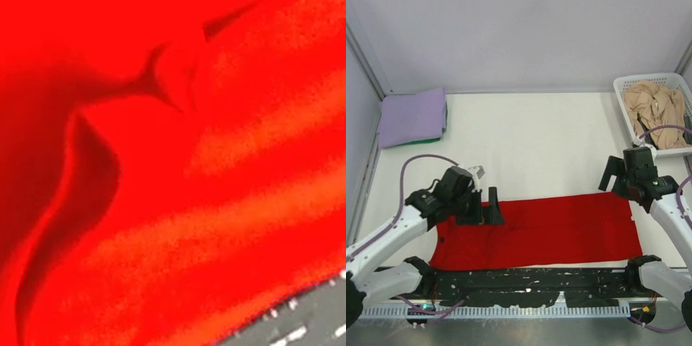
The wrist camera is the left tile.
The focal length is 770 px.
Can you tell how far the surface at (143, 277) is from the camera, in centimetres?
Roughly 25.5 centimetres.
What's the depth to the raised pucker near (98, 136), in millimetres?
Maybe 220 millimetres.
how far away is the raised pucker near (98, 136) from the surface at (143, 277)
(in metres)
Roughly 0.058 metres in a straight line.
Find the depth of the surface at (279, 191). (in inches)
10.7 inches from the camera.
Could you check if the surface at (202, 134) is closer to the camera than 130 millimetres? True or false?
False
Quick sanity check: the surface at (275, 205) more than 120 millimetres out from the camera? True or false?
True
